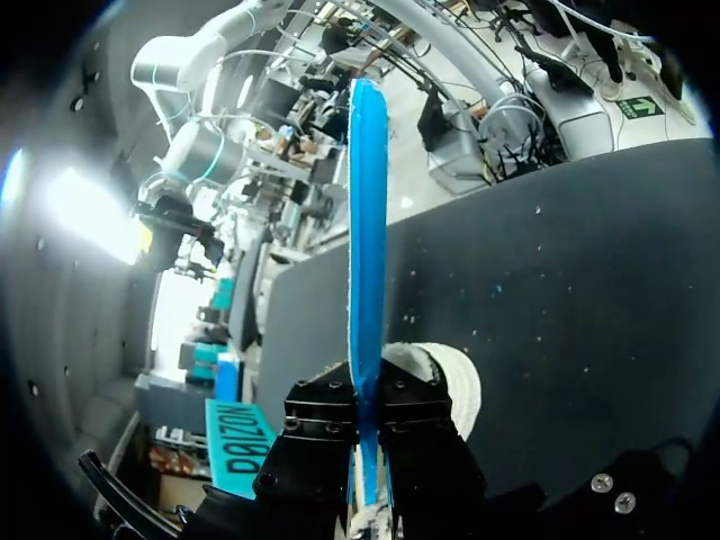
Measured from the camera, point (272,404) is 45.9 centimeters away.
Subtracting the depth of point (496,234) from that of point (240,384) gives 106.1 centimeters.
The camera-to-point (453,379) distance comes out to 12.8 centimeters.
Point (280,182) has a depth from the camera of 337.5 centimeters.
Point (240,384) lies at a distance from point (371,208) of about 155.9 centimeters.
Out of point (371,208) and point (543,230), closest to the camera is point (371,208).
